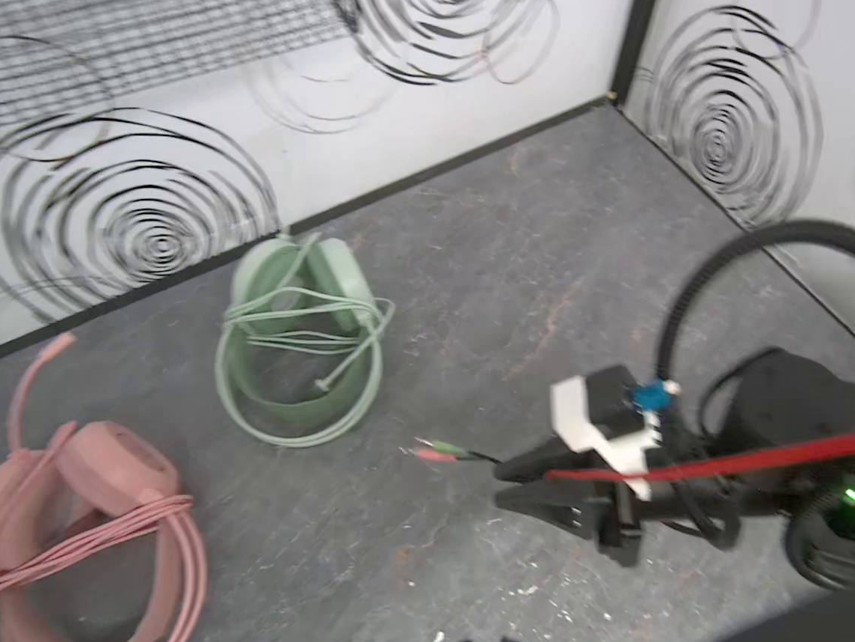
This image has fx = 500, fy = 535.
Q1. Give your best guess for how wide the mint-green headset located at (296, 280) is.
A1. ~17.6 centimetres.

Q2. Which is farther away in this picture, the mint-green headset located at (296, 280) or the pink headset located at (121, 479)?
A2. The mint-green headset.

